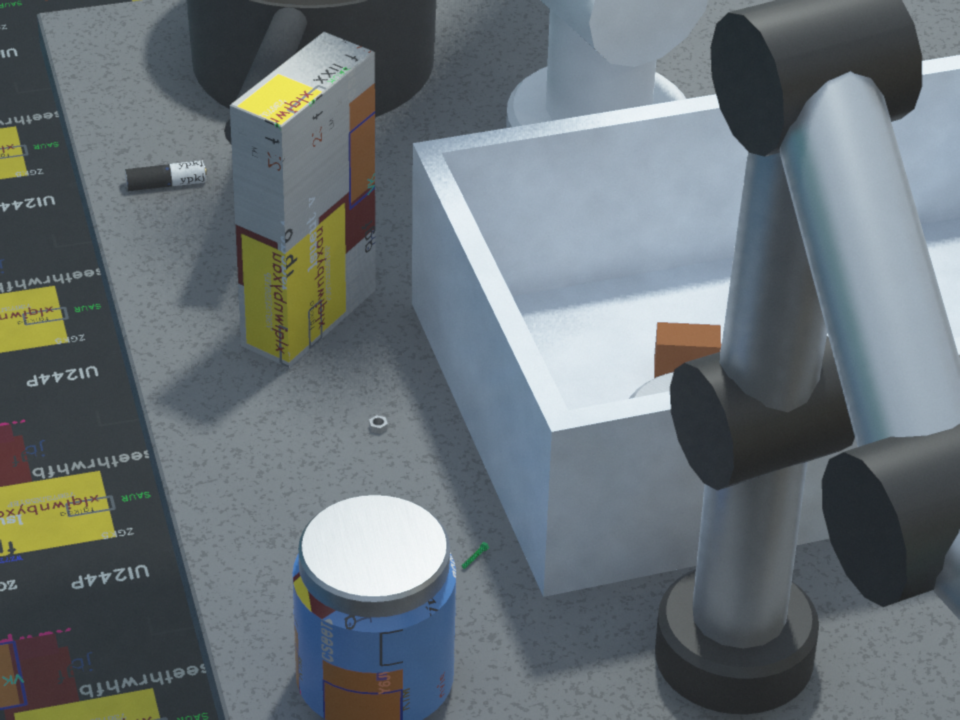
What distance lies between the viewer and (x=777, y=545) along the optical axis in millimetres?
1372

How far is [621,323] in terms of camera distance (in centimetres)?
166.2

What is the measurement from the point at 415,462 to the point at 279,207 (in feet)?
0.538

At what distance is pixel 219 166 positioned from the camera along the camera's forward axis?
178.0cm

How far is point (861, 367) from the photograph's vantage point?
1.114m

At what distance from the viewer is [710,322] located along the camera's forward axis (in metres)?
1.665

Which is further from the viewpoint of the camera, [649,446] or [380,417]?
[380,417]

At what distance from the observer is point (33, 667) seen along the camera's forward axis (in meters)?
2.430

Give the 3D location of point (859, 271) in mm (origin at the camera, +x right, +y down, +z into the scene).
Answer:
(155, -36, 1127)

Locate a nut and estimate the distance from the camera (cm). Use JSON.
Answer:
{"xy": [378, 421], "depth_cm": 159.1}

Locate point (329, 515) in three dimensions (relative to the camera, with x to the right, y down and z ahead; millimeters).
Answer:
(-76, 79, 1392)

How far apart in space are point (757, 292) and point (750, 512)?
139 millimetres

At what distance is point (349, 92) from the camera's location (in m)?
1.565

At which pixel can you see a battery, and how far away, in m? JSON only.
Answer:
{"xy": [165, 175], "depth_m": 1.752}

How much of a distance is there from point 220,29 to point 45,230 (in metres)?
1.158

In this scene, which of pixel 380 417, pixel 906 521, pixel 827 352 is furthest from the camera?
pixel 380 417

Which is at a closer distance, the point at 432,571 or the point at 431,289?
the point at 432,571

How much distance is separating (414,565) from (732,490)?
161 mm

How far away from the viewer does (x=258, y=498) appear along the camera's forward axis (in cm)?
154.3
